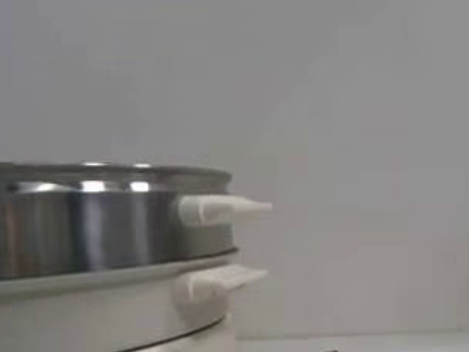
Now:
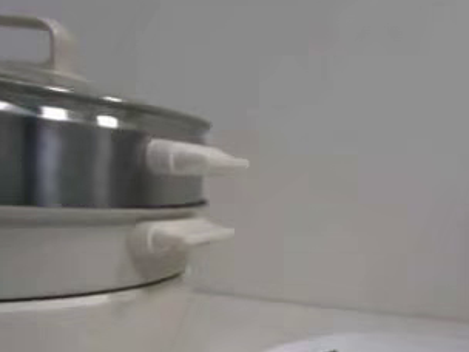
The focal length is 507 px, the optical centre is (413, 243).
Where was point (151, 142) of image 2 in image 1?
[182, 199]
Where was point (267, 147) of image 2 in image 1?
[285, 189]
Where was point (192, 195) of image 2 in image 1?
[224, 243]
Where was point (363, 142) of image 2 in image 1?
[375, 170]
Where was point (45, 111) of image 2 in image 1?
[85, 186]
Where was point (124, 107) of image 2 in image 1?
[153, 171]
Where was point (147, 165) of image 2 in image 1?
[180, 221]
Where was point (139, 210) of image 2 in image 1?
[177, 263]
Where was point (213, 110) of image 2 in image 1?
[230, 163]
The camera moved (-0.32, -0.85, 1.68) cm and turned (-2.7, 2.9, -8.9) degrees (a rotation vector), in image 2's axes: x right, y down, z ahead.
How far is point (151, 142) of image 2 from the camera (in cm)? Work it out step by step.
Match in image 1: (182, 199)
Lens distortion: small
Without the rotation = (182, 199) rotated by (2.7, -2.9, 8.9) degrees = (160, 135)
Disparity in x = 160 − 151 = 9 px, too small to triangulate
Depth ≈ 36.1 cm
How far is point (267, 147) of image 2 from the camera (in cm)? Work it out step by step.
Match in image 1: (285, 189)
Lens distortion: small
Without the rotation = (285, 189) rotated by (2.7, -2.9, 8.9) degrees = (268, 142)
Disparity in y = 142 − 147 = -5 px, too small to triangulate
Depth ≈ 69.1 cm
